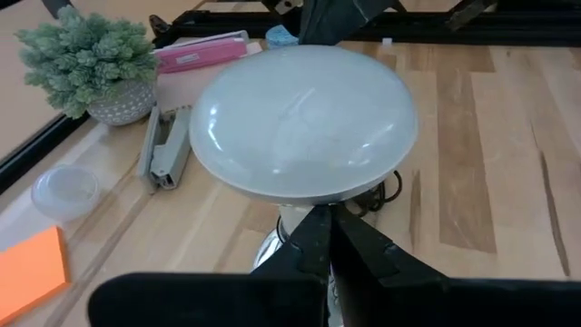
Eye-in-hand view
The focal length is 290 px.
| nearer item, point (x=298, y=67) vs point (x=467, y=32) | point (x=298, y=67) |
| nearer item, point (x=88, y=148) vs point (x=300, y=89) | point (x=300, y=89) |
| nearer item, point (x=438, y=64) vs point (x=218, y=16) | point (x=438, y=64) |
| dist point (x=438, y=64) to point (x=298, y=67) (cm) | 38 |
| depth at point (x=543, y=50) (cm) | 42 |
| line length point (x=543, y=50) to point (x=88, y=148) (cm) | 66 |
